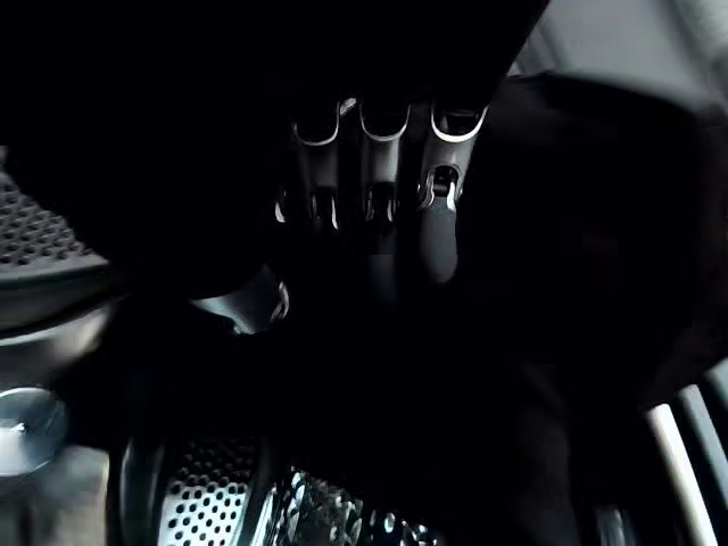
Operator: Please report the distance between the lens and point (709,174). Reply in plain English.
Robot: The range from the camera to point (709,174) is 97mm.
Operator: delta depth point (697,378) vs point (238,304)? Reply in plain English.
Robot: In this image, point (697,378) is behind point (238,304) by roughly 75mm.
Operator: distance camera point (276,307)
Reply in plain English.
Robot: Point (276,307) lies at roughly 107mm from the camera.
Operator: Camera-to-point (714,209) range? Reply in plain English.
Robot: Point (714,209) appears at a camera distance of 95mm.
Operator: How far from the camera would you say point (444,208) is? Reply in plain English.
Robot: Along the camera's viewing axis, point (444,208) is 107mm out.
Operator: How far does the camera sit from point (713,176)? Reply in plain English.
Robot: Seen from the camera, point (713,176) lies at a depth of 96mm.
